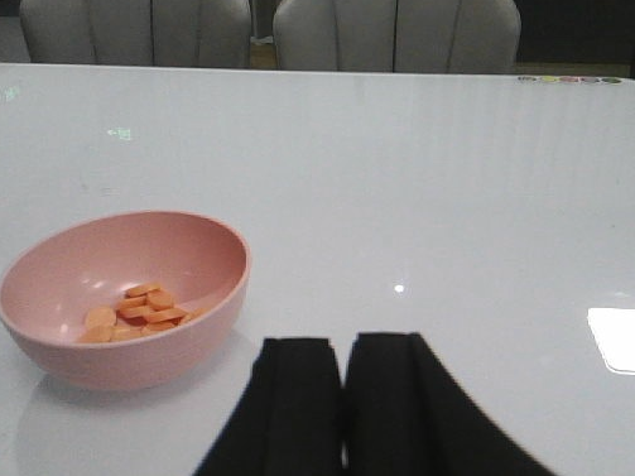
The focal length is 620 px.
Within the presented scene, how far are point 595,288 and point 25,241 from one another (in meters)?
0.427

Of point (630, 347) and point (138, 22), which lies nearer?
point (630, 347)

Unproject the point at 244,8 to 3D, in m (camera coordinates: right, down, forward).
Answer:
(-0.135, -0.423, 1.131)

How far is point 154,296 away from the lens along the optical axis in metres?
0.387

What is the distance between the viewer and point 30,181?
60.3 cm

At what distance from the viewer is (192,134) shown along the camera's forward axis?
69.7 cm

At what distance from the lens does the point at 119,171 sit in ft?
2.015

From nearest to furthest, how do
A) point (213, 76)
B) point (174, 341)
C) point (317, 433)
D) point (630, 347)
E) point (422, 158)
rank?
point (317, 433), point (174, 341), point (630, 347), point (422, 158), point (213, 76)

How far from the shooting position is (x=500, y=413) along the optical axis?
1.074ft

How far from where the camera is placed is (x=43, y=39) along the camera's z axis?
116.8 centimetres

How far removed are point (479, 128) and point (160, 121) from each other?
14.57 inches

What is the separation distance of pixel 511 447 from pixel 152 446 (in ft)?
0.901

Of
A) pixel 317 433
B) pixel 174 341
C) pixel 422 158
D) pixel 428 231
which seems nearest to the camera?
pixel 317 433

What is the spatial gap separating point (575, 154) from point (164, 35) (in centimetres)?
89.8

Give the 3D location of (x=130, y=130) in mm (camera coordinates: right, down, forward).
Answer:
(-214, -123, 715)

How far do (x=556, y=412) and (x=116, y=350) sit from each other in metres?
0.225

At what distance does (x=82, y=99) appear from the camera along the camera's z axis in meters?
0.835

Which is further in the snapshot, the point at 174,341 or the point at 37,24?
the point at 37,24

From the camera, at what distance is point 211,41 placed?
3.871 ft

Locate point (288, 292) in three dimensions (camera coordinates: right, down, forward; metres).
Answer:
(-0.020, 0.037, 0.424)

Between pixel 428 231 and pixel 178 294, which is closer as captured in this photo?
pixel 178 294

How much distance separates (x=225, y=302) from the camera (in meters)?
0.323

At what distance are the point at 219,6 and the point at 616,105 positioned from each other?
740mm
